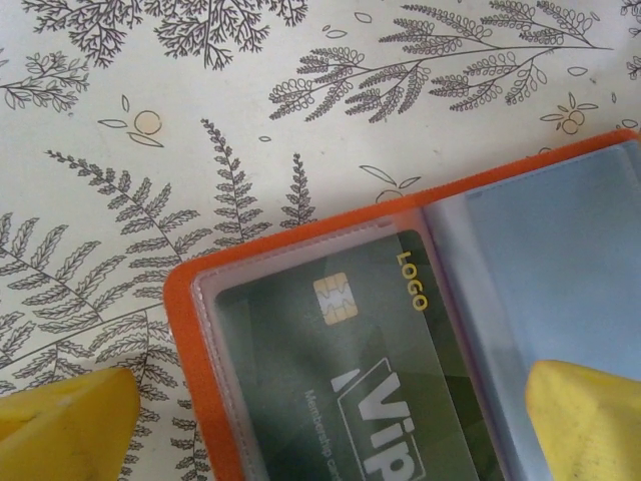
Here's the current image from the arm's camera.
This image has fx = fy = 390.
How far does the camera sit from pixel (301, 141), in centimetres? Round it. The camera is 11 centimetres from pixel (301, 141).
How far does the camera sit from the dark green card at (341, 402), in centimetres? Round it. The camera is 9 centimetres from the dark green card at (341, 402).
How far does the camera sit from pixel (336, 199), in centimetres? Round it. The camera is 11 centimetres from pixel (336, 199).
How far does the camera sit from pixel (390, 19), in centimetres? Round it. The camera is 12 centimetres from pixel (390, 19).
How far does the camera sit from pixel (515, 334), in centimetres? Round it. The camera is 10 centimetres from pixel (515, 334).
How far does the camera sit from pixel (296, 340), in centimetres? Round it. The camera is 9 centimetres from pixel (296, 340).
